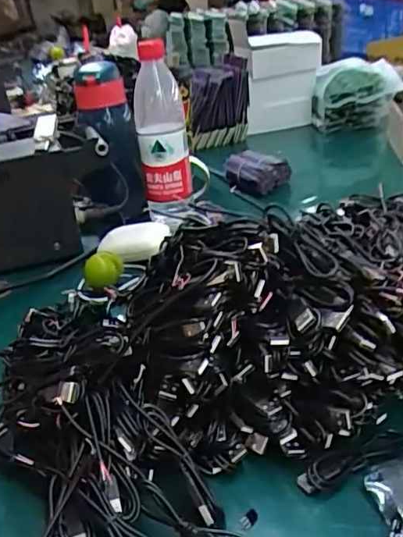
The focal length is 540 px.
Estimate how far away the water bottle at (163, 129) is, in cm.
69.1
